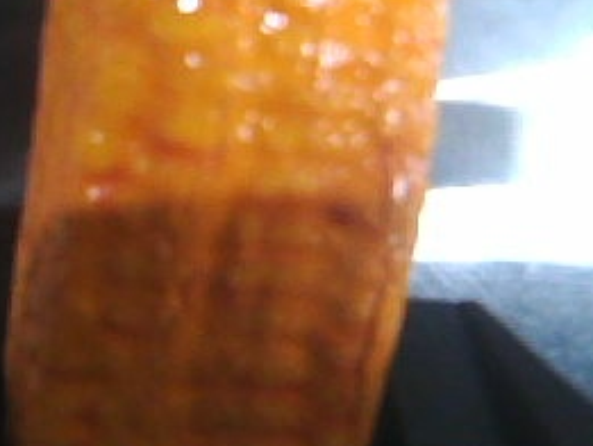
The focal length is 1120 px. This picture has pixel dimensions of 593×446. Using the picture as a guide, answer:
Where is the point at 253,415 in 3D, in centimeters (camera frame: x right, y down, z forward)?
(-0.4, 1.6, 9.9)

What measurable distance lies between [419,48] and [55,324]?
0.129 feet

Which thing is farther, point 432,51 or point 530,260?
point 530,260

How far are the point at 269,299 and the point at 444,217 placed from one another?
0.168 feet

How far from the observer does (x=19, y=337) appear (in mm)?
101

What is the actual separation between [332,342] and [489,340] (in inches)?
0.62

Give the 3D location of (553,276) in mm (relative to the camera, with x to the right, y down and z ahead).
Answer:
(32, 6, 147)

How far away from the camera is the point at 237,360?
0.317 ft

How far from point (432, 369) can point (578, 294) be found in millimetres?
48

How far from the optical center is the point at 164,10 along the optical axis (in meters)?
0.089

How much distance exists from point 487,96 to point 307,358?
52mm

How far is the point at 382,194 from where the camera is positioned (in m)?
0.098

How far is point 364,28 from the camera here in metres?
0.093

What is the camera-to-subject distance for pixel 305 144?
0.093 m

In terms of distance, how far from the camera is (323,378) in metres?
0.100

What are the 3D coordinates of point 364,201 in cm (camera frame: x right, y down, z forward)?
(0.6, -0.2, 9.7)

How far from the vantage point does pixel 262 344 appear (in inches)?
3.81

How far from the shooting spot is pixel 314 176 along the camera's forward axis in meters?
0.094

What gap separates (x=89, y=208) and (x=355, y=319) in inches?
0.98
